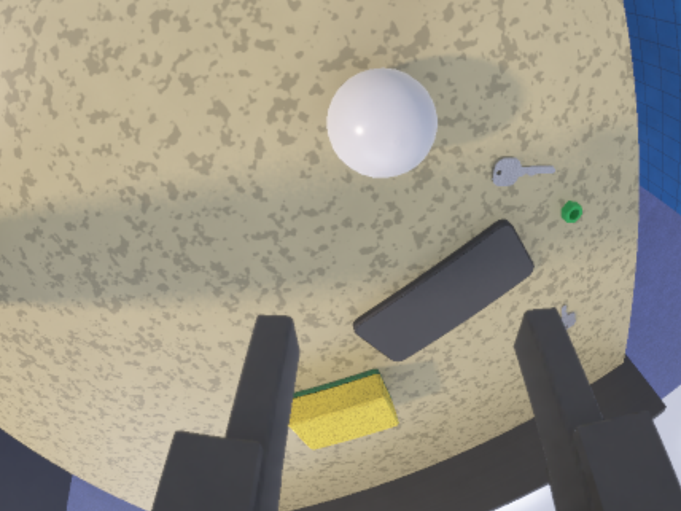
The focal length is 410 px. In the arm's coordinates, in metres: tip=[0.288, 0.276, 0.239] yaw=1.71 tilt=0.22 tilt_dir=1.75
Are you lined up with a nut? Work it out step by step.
Nut: at (572, 212)
Spot straight below the gripper: (341, 157)
Offset right in the image: about 0.187 m
Offset up in the image: about -0.067 m
Image right, in the arm's axes = (cos(yaw), sin(yaw)) = (cos(1.71), sin(1.71)) = (-0.139, 0.990)
Image up, in the arm's axes = (-sin(yaw), cos(yaw)) = (-0.990, -0.139)
Move = offset right * image right + offset up * image up = 0.187 * (-0.139, 0.990) + (-0.067) * (-0.990, -0.139) = (0.040, 0.194) m
Goal = tip + move = (0.288, 0.276) + (0.040, 0.194) = (0.328, 0.470) m
Length of the move = sqrt(0.040^2 + 0.194^2) = 0.198 m
Lined up (within 0.02 m)? 0.198 >= 0.02, so no
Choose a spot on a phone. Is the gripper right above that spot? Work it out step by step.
Phone: at (447, 293)
Spot straight below the gripper: (341, 157)
Offset right in the image: about 0.076 m
Offset up in the image: about -0.120 m
Image right, in the arm's axes = (cos(yaw), sin(yaw)) = (cos(1.71), sin(1.71)) = (-0.139, 0.990)
Image up, in the arm's axes = (-sin(yaw), cos(yaw)) = (-0.990, -0.139)
Move = offset right * image right + offset up * image up = 0.076 * (-0.139, 0.990) + (-0.120) * (-0.990, -0.139) = (0.108, 0.092) m
Goal = tip + move = (0.288, 0.276) + (0.108, 0.092) = (0.396, 0.368) m
Length of the move = sqrt(0.108^2 + 0.092^2) = 0.142 m
Lined up (within 0.02 m)? 0.142 >= 0.02, so no
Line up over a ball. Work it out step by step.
Ball: at (382, 123)
Spot straight below the gripper: (341, 157)
Offset right in the image: about 0.012 m
Offset up in the image: about 0.039 m
Image right, in the arm's axes = (cos(yaw), sin(yaw)) = (cos(1.71), sin(1.71)) = (-0.139, 0.990)
Image up, in the arm's axes = (-sin(yaw), cos(yaw)) = (-0.990, -0.139)
Move = offset right * image right + offset up * image up = 0.012 * (-0.139, 0.990) + 0.039 * (-0.990, -0.139) = (-0.040, 0.006) m
Goal = tip + move = (0.288, 0.276) + (-0.040, 0.006) = (0.248, 0.282) m
Length of the move = sqrt((-0.040)^2 + 0.006^2) = 0.040 m
Already lined up (within 0.02 m)? 0.040 >= 0.02, so no
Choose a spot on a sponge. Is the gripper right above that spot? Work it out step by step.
Sponge: at (342, 409)
Spot straight below the gripper: (341, 157)
Offset right in the image: about -0.018 m
Offset up in the image: about -0.217 m
Image right, in the arm's axes = (cos(yaw), sin(yaw)) = (cos(1.71), sin(1.71)) = (-0.139, 0.990)
Image up, in the arm's axes = (-sin(yaw), cos(yaw)) = (-0.990, -0.139)
Move = offset right * image right + offset up * image up = -0.018 * (-0.139, 0.990) + (-0.217) * (-0.990, -0.139) = (0.217, 0.012) m
Goal = tip + move = (0.288, 0.276) + (0.217, 0.012) = (0.505, 0.288) m
Length of the move = sqrt(0.217^2 + 0.012^2) = 0.217 m
Lined up (within 0.02 m)? 0.217 >= 0.02, so no
